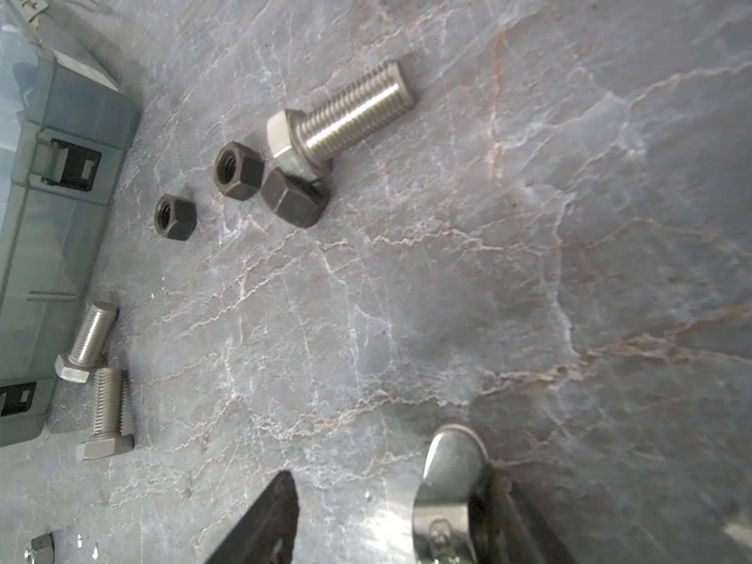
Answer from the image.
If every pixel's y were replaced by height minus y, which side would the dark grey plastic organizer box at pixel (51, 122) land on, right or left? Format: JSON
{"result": "left"}
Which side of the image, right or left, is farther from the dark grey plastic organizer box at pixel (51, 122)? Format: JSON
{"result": "right"}
